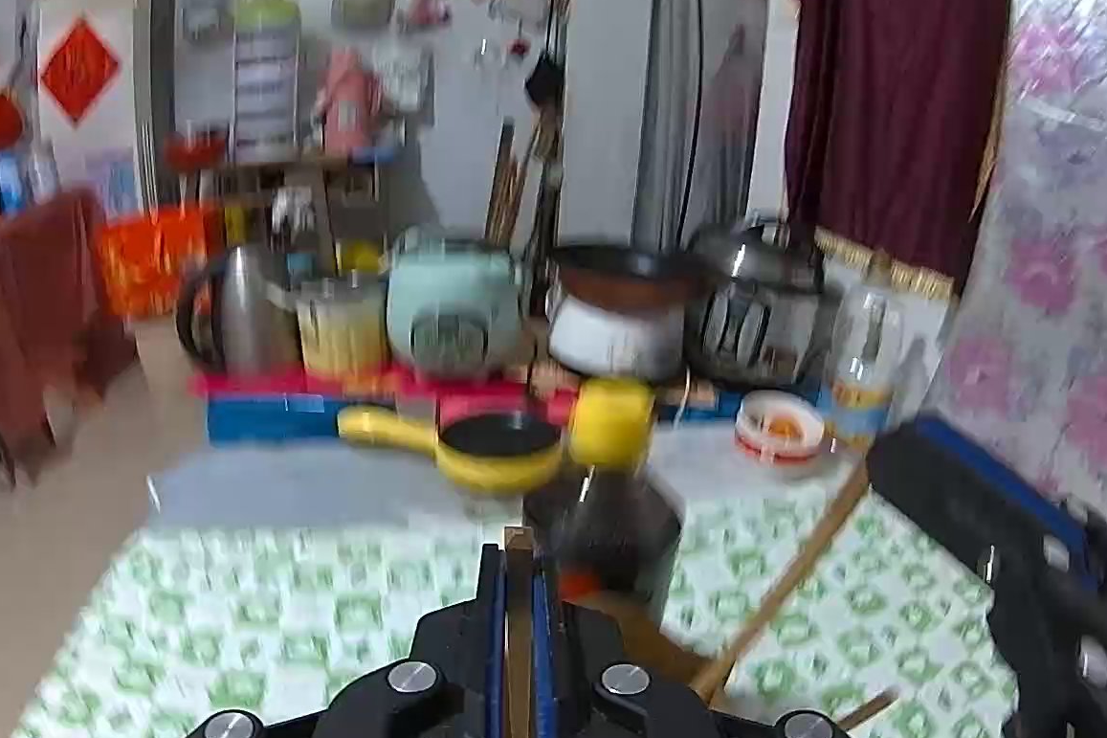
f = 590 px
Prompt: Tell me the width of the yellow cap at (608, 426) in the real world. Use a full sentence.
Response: The breadth of the yellow cap at (608, 426) is about 3.4 cm.

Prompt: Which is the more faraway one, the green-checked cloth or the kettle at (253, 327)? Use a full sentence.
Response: Given the green-checked cloth and the kettle at (253, 327), the farther one from the lens is the kettle.

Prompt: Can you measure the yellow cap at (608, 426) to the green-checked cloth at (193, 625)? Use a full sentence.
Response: The yellow cap at (608, 426) and the green-checked cloth at (193, 625) sit about 42.1 cm from each other.

